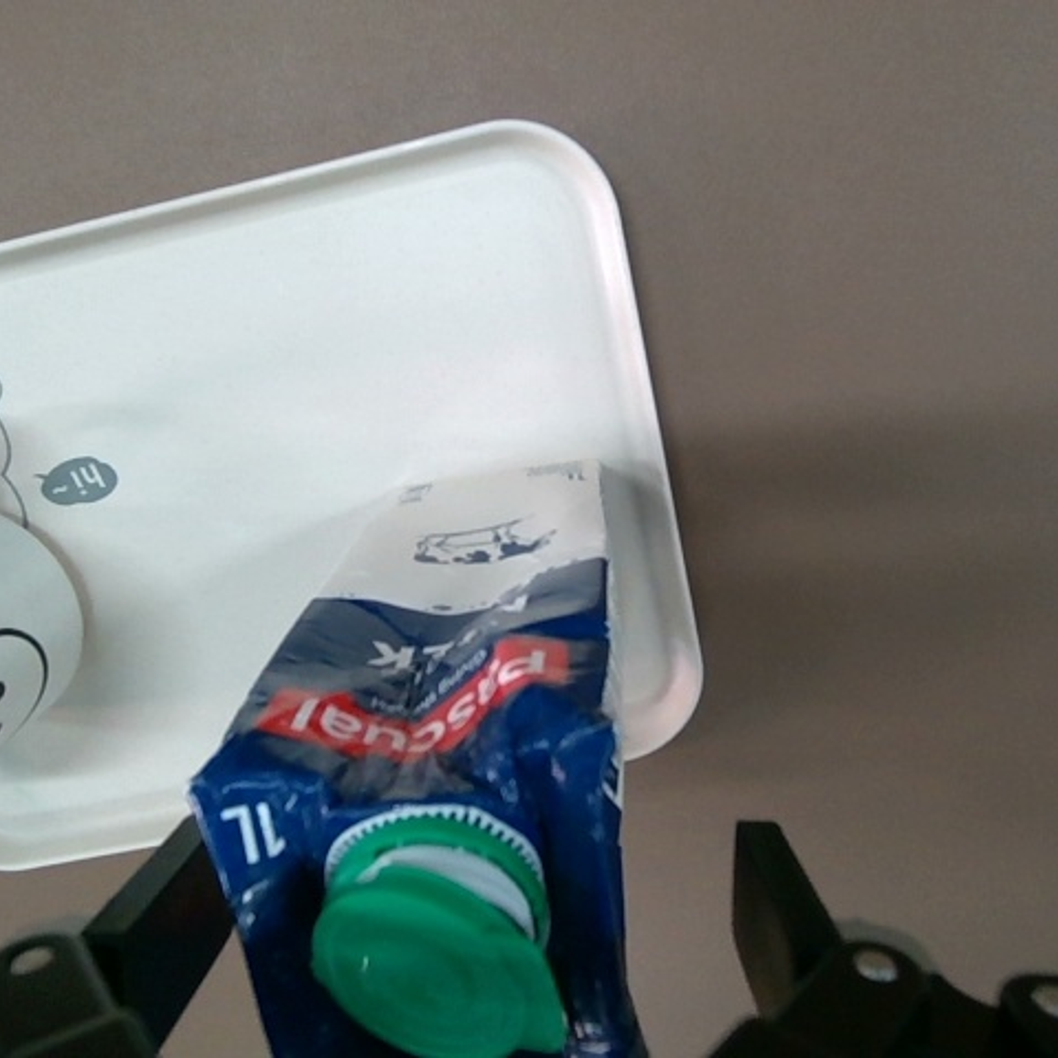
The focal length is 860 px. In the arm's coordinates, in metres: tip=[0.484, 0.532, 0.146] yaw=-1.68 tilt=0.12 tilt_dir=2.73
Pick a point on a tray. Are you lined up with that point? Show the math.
Tray: pixel (186, 386)
Where the gripper would land: (528, 601)
Gap right in the image: about -0.115 m
Gap up in the image: about 0.079 m
Image right, in the arm's axes = (cos(yaw), sin(yaw)) = (cos(-1.68), sin(-1.68)) = (-0.109, -0.994)
Image up, in the arm's axes = (-sin(yaw), cos(yaw)) = (0.994, -0.109)
Move = gap right * image right + gap up * image up = -0.115 * (-0.109, -0.994) + 0.079 * (0.994, -0.109) = (0.091, 0.106) m
Goal = tip + move = (0.484, 0.532) + (0.091, 0.106) = (0.575, 0.638) m
Distance to move = sqrt(0.091^2 + 0.106^2) = 0.140 m
Lined up (within 0.02 m)? 0.140 >= 0.02, so no
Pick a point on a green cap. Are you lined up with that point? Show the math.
Green cap: pixel (437, 968)
Where the gripper would land: (528, 601)
Gap right in the image: about -0.001 m
Gap up in the image: about 0.018 m, after correcting for the viewing angle (in raw pixels, the point is below the landing spot)
Image right, in the arm's axes = (cos(yaw), sin(yaw)) = (cos(-1.68), sin(-1.68)) = (-0.109, -0.994)
Image up, in the arm's axes = (-sin(yaw), cos(yaw)) = (0.994, -0.109)
Move = gap right * image right + gap up * image up = -0.001 * (-0.109, -0.994) + 0.018 * (0.994, -0.109) = (0.018, -0.001) m
Goal = tip + move = (0.484, 0.532) + (0.018, -0.001) = (0.502, 0.531) m
Distance to move = sqrt(0.018^2 + (-0.001)^2) = 0.018 m
Lined up (within 0.02 m)? 0.018 < 0.02, so yes
